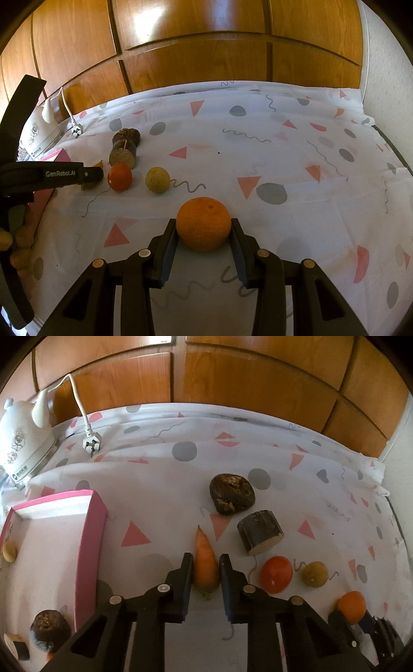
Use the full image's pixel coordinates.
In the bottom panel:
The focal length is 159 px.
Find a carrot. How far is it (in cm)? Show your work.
Location: (205, 563)
Edge pixels: (194, 561), (217, 561)
Size in pixels = 217 - 194 = 23 px
True size ~ 1.7 cm
Distance from the camera = focal length * true size / size in pixels = 159 * 1.7 / 23 = 11.8 cm
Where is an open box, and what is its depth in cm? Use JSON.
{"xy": [89, 558], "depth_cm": 9.4}
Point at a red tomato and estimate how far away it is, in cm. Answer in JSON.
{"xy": [276, 577], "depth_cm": 10.4}
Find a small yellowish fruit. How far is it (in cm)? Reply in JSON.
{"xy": [314, 574], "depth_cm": 11.0}
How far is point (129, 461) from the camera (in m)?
0.165
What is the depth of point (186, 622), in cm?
9.6
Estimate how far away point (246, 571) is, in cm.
12.4
